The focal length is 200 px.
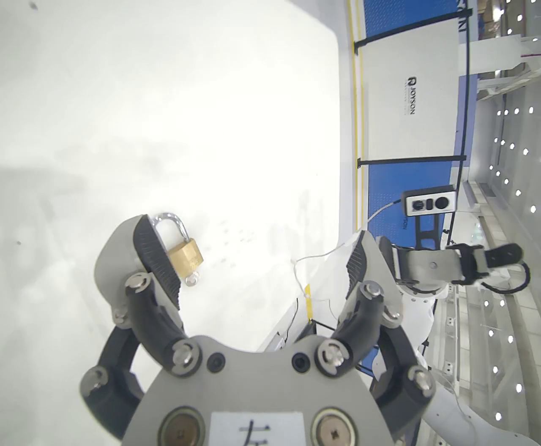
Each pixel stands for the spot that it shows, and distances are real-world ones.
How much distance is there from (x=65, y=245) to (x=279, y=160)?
0.304 m

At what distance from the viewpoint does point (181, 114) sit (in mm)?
211

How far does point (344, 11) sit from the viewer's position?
77.83 inches

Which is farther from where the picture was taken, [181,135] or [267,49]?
[267,49]

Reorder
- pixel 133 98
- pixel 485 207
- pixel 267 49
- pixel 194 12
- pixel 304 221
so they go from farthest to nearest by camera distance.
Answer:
pixel 485 207 > pixel 304 221 > pixel 267 49 > pixel 194 12 > pixel 133 98

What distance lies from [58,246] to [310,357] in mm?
198

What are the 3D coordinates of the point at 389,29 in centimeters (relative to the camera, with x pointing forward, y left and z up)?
(203.1, -138.4, 212.5)

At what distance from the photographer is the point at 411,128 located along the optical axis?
7.554ft

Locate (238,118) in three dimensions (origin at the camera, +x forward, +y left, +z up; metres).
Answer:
(0.271, 0.034, 0.142)

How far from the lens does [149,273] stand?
3.12 inches

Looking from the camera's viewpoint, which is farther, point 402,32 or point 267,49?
point 402,32

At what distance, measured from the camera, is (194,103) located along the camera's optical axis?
220mm

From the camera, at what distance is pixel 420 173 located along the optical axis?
241.7 cm

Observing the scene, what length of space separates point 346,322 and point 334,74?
0.585m

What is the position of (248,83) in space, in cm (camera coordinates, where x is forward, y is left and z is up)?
(27.5, 2.2, 19.3)

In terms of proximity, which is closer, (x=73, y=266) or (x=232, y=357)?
(x=232, y=357)

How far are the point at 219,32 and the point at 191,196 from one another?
19.8cm

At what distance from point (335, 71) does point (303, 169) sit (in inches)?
10.99

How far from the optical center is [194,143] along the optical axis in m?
0.228

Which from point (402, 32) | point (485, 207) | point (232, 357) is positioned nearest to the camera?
point (232, 357)

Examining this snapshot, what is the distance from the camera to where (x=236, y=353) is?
6.1cm

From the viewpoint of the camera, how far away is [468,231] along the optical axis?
4.323 meters

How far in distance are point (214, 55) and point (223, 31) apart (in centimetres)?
3.7
